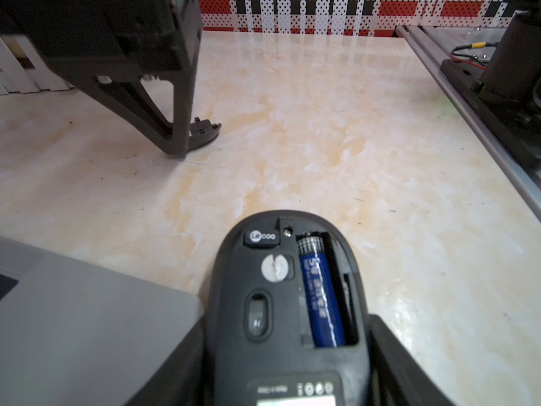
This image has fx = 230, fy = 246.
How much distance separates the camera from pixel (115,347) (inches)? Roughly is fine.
4 in
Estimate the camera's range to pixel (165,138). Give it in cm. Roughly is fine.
16 cm
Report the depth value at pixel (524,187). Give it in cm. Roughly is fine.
14 cm
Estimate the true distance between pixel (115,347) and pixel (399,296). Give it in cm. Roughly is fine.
12 cm
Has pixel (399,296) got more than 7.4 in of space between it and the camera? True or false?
False
